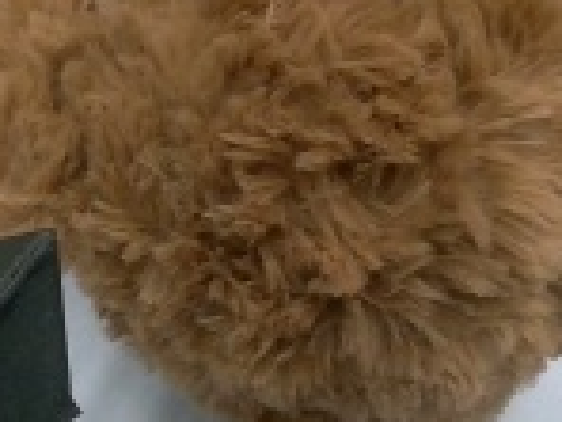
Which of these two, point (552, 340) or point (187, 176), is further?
point (552, 340)

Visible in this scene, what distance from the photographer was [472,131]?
0.404ft

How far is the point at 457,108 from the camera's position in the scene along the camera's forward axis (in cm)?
12.6

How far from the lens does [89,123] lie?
13.6 cm

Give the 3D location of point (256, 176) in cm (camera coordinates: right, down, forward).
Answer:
(-0.4, -0.5, 12.6)

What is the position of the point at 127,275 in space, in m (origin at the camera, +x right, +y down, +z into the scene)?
(-0.026, 0.011, 0.140)

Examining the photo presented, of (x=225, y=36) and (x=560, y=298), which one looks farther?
(x=560, y=298)

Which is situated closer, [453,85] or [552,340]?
[453,85]

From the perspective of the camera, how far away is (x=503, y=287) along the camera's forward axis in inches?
5.14

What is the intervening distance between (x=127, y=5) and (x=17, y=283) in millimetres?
60

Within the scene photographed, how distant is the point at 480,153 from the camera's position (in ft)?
0.41

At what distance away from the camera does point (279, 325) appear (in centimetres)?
13.0

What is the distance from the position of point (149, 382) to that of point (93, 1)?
0.373 feet

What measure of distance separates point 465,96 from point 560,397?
0.377ft

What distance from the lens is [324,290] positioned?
12.6cm

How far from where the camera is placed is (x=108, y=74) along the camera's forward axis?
0.14 m

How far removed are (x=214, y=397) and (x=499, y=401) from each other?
55 mm

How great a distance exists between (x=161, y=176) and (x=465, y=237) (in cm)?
4.9

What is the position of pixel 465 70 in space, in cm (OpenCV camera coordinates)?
(2.8, -2.1, 12.5)

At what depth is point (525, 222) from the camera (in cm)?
12.6
